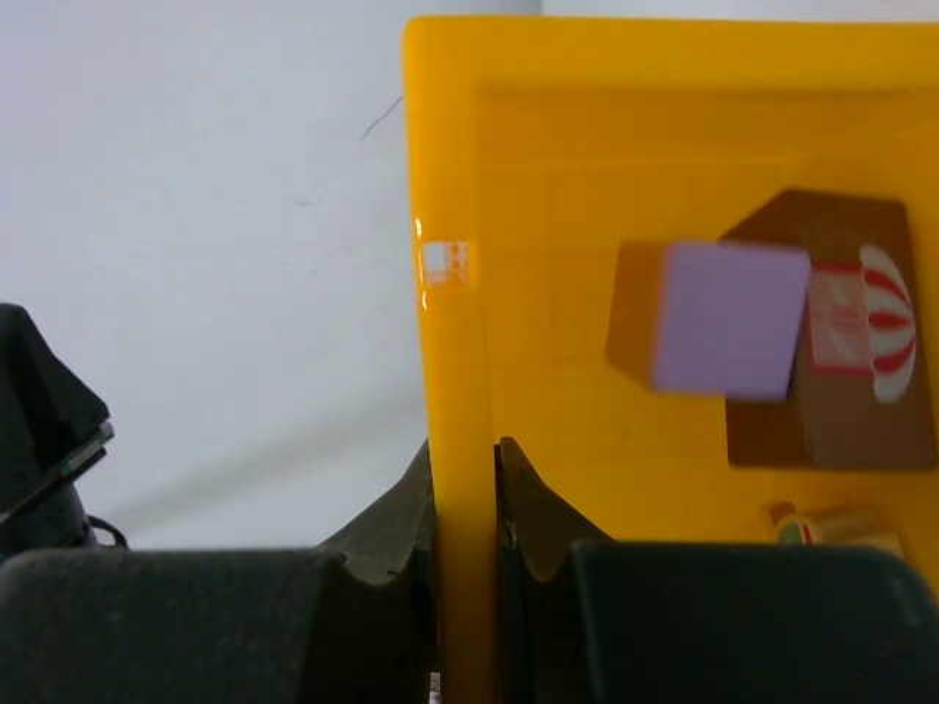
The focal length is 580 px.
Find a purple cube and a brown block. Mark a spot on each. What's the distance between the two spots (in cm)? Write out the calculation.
Purple cube: at (731, 307), depth: about 15.8 cm
Brown block: at (856, 411), depth: about 16.2 cm
Gap across the image: about 4.7 cm
Depth gap = 16.2 - 15.8 = 0.4 cm
Distance = sqrt(gap across the image^2 + depth gap^2) = sqrt(4.7^2 + 0.4^2) = 4.7 cm
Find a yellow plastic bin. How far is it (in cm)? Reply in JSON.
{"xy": [568, 138], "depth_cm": 13.8}
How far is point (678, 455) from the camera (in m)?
0.19
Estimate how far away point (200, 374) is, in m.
0.70
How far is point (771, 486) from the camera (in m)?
0.20
